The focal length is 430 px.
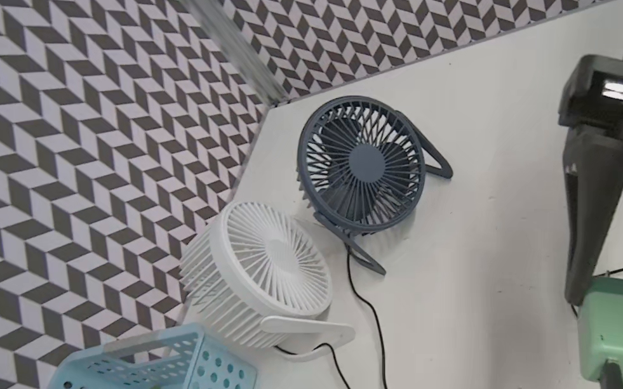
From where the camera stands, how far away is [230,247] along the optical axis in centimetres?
38.6

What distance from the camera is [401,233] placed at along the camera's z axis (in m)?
0.464

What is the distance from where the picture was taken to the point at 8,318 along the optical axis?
0.531 meters

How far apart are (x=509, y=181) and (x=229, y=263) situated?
0.281 meters

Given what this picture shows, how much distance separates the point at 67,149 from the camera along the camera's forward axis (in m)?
0.613

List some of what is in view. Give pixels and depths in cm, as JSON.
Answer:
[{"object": "white fan", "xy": [261, 275], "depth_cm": 39.5}]

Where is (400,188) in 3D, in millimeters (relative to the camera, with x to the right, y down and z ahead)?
(94, -5, 439)

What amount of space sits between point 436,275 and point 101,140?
18.14 inches

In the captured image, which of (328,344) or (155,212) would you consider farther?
(155,212)

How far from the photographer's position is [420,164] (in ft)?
1.434

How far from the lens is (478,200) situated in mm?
427

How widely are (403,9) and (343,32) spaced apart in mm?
107

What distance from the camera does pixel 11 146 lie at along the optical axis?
57.3 centimetres

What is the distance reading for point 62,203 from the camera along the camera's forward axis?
59.4 centimetres

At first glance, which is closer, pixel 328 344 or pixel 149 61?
pixel 328 344

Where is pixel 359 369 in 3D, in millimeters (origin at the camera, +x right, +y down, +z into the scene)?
(45, 158, 395)

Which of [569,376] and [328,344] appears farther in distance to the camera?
[328,344]

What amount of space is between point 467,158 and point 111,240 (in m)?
0.451
